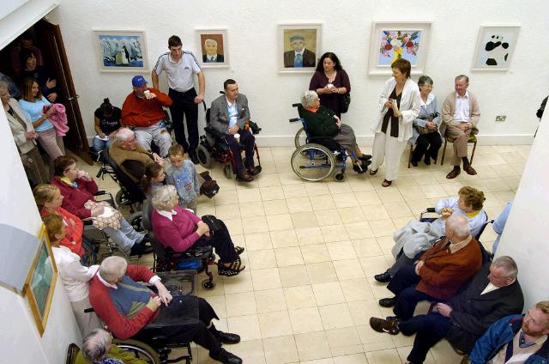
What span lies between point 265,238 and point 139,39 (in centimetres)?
328

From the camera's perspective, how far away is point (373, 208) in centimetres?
595

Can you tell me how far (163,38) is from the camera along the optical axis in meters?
6.41

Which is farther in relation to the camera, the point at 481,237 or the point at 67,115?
the point at 67,115

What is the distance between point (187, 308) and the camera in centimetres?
376

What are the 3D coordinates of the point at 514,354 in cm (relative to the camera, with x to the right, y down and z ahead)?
(164, 118, 319)

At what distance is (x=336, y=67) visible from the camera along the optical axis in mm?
6551

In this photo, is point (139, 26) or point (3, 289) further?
point (139, 26)

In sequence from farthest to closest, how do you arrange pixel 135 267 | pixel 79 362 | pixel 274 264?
pixel 274 264 > pixel 135 267 > pixel 79 362

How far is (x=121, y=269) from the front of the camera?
342 cm

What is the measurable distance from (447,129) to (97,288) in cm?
515

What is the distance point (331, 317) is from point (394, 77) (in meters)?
2.95

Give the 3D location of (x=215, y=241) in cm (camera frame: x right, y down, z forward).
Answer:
(-58, 59, 459)

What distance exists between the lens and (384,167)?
6.81 meters

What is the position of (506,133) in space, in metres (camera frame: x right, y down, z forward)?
(3.63, -0.76, 7.30)

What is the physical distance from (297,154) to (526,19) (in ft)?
12.0

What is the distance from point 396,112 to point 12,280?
14.9ft

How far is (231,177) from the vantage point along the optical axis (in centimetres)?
656

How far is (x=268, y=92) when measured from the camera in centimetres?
689

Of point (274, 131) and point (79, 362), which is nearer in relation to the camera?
point (79, 362)

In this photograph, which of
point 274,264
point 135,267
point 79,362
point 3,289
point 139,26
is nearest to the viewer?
point 3,289

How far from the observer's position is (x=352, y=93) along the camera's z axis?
6.90 metres

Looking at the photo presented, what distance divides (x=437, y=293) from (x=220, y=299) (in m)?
2.05
